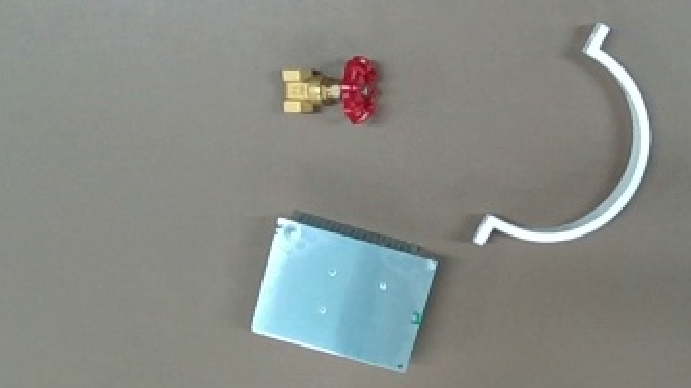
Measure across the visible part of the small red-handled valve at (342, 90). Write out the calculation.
Actual span ≈ 7.3 cm
Endpoints: (285, 90), (376, 90)
Span in the image = 376 - 285 = 91 px
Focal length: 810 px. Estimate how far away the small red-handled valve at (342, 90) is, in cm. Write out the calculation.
Distance = focal length · actual span / span in the image = 810 · 7.3 / 91 = 65.0 cm
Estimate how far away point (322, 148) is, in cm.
65.9
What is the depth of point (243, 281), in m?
0.678
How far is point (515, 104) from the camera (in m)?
0.649
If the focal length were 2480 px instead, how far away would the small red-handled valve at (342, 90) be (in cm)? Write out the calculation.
Distance = focal length · actual span / span in the image = 2480 · 7.3 / 91 = 198.9 cm
